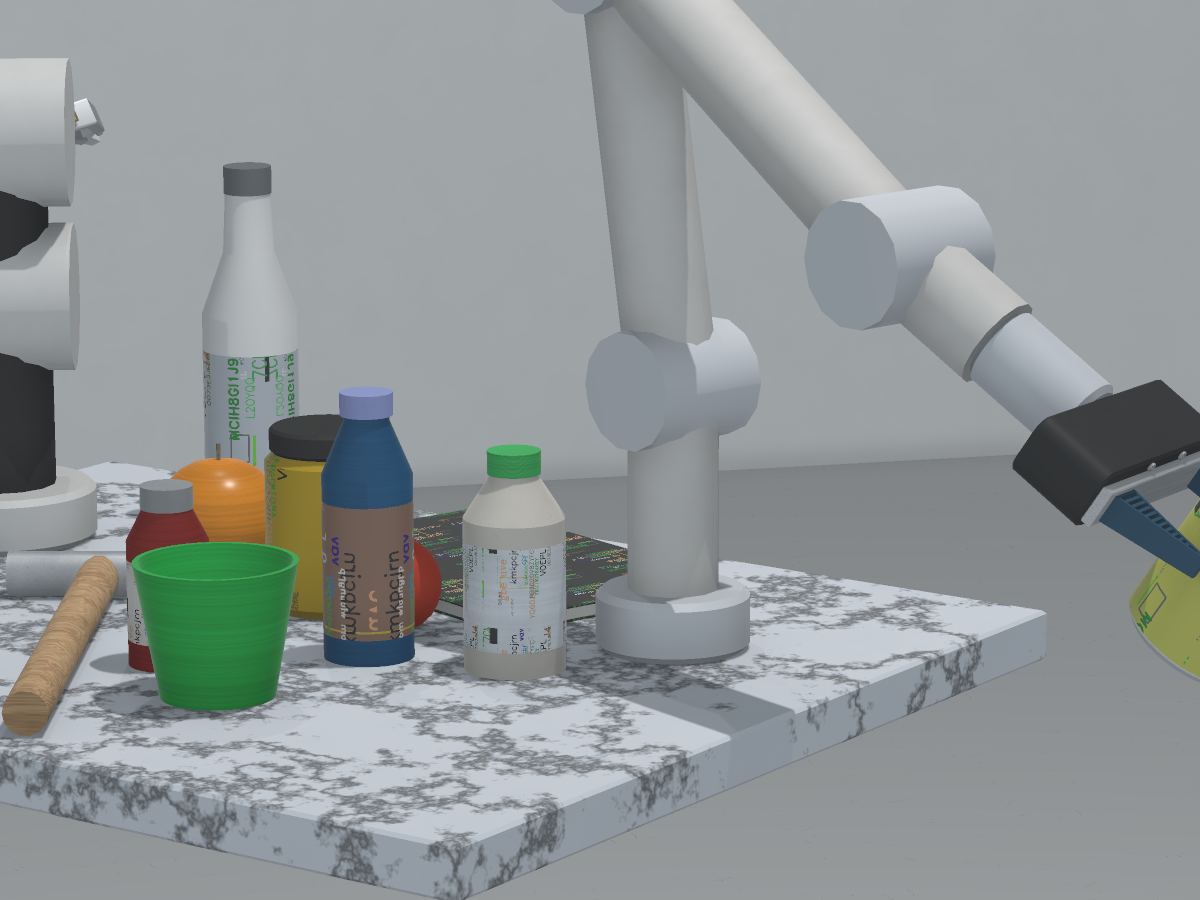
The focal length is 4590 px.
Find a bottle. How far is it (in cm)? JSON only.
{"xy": [367, 537], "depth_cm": 255.6}
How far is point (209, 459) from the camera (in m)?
2.779
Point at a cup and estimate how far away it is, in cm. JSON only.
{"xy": [216, 621], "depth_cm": 246.3}
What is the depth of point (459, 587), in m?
2.717
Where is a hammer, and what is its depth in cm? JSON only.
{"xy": [66, 627], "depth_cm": 256.0}
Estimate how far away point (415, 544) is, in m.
2.638
